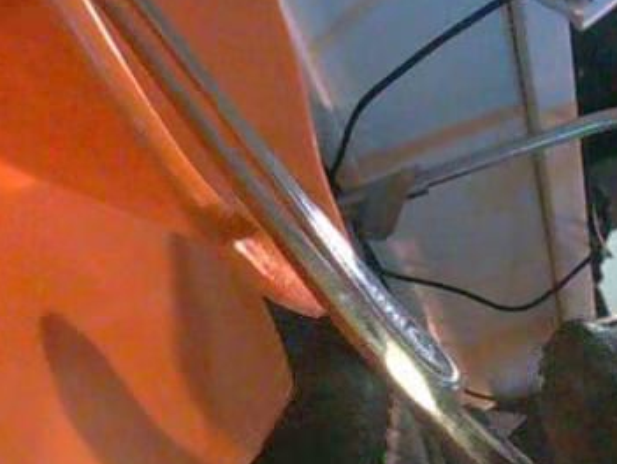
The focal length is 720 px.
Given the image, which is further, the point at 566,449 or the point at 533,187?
the point at 533,187

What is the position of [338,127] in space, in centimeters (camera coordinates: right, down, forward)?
(2.6, -8.4, 58.4)

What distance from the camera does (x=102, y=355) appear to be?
0.529ft

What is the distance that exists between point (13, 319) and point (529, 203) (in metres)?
0.620

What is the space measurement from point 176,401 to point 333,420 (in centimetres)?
11.1

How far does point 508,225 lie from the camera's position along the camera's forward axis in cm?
71.7

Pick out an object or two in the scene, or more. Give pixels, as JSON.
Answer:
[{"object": "handle", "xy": [264, 201]}]

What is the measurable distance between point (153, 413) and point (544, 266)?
2.233 ft

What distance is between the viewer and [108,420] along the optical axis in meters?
0.153

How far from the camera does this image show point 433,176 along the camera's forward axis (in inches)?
25.13

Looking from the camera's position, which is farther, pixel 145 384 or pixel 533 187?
pixel 533 187

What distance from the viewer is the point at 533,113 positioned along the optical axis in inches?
23.66

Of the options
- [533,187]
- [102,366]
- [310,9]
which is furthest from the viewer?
[533,187]

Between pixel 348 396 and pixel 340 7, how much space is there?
1.559 feet

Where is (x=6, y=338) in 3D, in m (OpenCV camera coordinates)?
(-0.058, 0.021, 0.144)

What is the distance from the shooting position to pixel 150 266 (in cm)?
18.8

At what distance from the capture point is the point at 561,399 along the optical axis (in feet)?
0.255

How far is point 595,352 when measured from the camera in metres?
0.080
